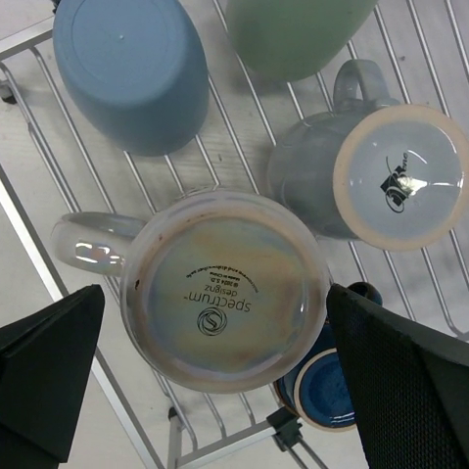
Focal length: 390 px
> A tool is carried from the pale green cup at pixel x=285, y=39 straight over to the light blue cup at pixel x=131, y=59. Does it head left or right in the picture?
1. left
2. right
1. left
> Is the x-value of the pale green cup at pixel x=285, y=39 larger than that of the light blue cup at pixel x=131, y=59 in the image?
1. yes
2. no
1. yes
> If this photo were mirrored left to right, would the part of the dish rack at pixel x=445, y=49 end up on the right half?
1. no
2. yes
1. no
